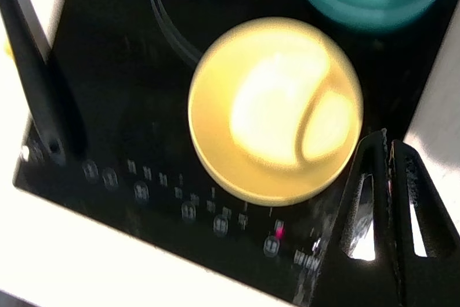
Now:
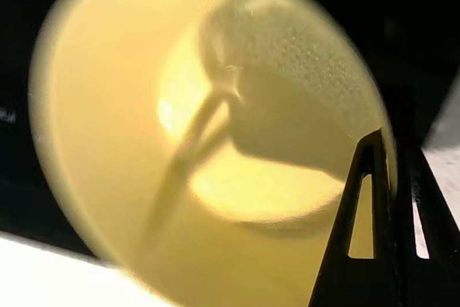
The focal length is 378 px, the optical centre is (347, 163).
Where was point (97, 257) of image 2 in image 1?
[197, 263]
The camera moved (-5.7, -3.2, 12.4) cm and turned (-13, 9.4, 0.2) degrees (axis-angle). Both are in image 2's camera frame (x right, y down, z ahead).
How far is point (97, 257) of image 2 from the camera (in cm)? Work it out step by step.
In image 1: (197, 263)
Lens distortion: small
Corrected for the turn = (197, 263) rotated by (13, -9.4, -0.2) degrees = (127, 180)
Shift in y = 180 - 257 = -77 px
Pixels from centre = 180 - 163 = 17 px
Depth = (focal length · move down - pixels from centre · move ahead) / shift = (378 · (-3.2) - 17 · 12.4) / (-77) = (-1209.6 - 210.8) / (-77) = -1420.4 / (-77) = 18.4 cm
